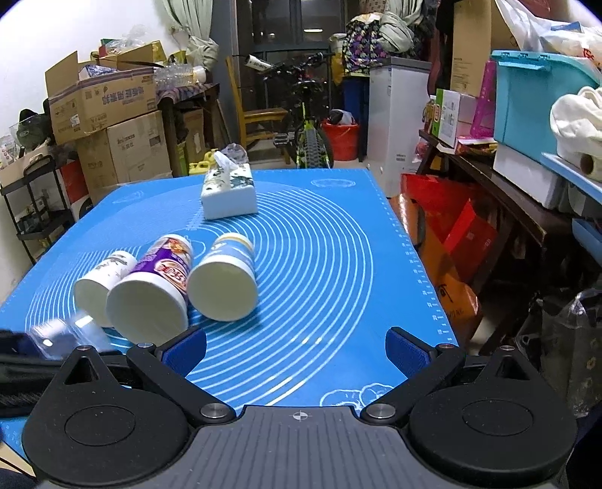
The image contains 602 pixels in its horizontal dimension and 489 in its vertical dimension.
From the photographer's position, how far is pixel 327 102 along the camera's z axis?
2.215 metres

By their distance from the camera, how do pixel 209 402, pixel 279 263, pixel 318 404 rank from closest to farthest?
pixel 209 402
pixel 318 404
pixel 279 263

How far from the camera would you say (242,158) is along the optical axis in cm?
181.2

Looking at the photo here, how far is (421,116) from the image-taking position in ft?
3.930

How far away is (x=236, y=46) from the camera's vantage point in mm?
1851

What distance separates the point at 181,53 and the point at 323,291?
2083 millimetres

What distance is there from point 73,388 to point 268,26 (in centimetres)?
336.6

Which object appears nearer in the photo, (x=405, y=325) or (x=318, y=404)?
(x=318, y=404)

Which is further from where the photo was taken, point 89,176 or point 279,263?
point 89,176

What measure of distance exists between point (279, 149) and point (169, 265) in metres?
2.358

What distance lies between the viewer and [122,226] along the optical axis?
0.457m

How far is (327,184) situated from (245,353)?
40.9 cm

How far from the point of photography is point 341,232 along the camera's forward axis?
0.402 metres

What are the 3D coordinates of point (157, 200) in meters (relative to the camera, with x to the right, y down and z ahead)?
(-0.310, -0.141, 0.544)

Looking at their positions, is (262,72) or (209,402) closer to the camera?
(209,402)

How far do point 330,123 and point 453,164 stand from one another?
122.5cm

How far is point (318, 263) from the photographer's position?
1.134 feet

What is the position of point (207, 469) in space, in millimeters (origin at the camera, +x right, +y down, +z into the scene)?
(-17, 37, 39)

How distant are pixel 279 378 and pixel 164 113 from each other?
4.646 feet

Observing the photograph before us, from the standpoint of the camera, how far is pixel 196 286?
0.249 meters

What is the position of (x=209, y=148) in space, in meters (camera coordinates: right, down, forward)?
(-0.635, -0.822, 1.790)

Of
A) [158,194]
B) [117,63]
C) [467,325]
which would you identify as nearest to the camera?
[158,194]
